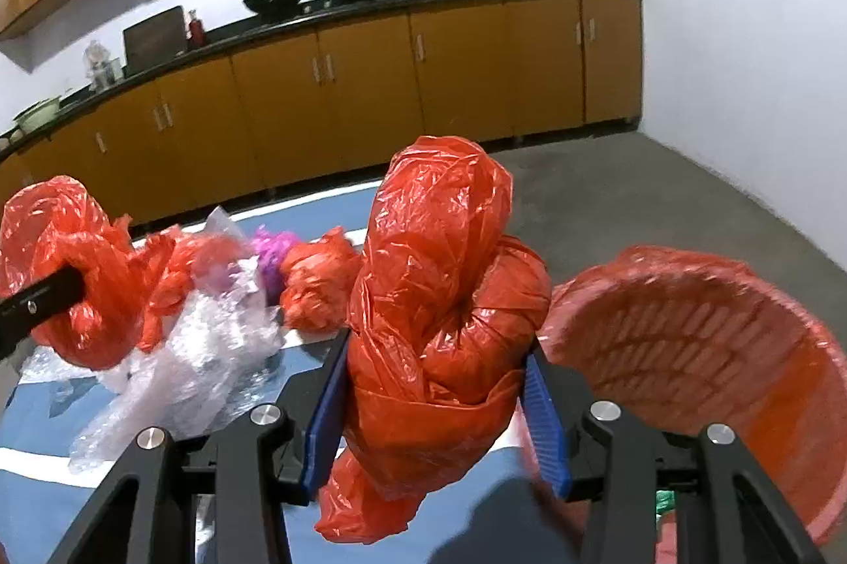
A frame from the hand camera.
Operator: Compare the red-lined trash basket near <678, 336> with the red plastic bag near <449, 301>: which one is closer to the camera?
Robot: the red plastic bag
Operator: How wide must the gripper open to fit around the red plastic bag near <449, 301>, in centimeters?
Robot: 4.5cm
